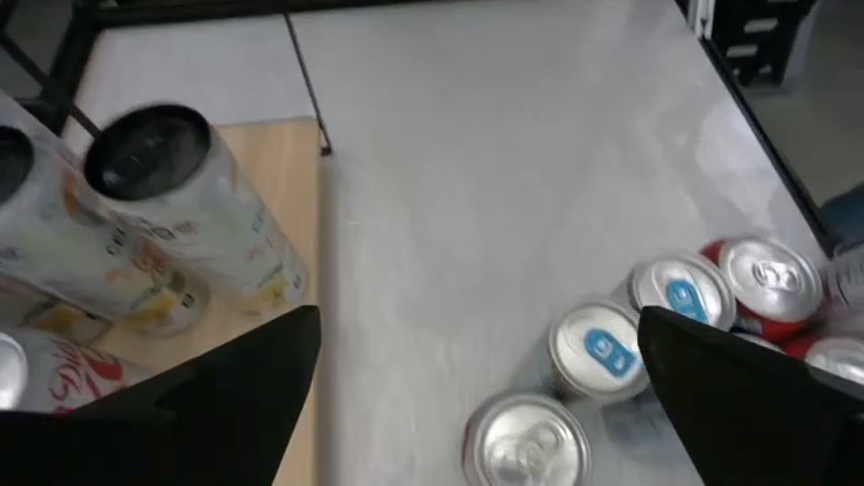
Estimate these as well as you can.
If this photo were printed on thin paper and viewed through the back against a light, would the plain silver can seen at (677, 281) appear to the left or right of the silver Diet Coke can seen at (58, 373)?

left

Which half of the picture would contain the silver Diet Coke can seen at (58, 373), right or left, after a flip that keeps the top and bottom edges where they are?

right

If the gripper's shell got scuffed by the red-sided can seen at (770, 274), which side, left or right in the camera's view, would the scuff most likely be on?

right

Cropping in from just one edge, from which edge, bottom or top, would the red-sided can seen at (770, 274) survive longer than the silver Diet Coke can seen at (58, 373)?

bottom

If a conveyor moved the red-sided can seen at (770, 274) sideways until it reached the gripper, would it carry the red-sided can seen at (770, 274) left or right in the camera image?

left

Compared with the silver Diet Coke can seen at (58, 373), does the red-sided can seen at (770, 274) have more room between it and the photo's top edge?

no

